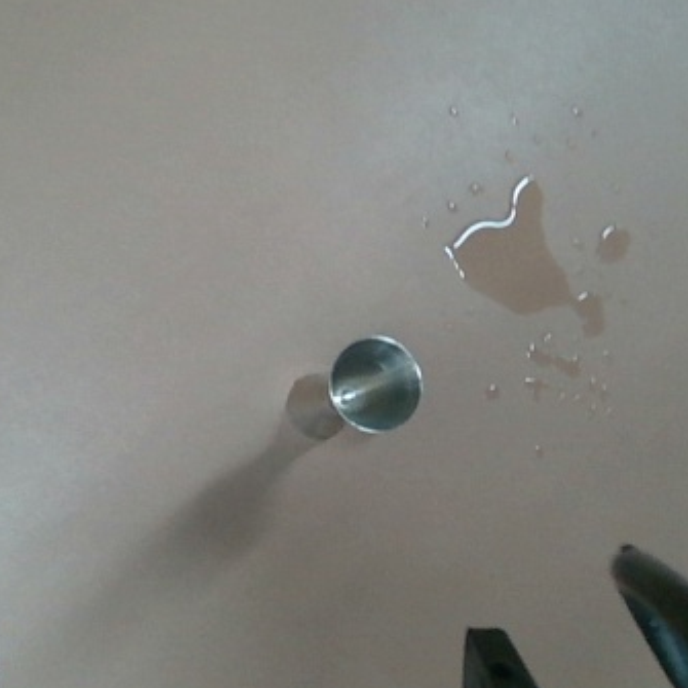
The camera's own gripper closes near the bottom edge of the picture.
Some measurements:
fingertips to the metal jigger at (344, 403)	24.9 centimetres
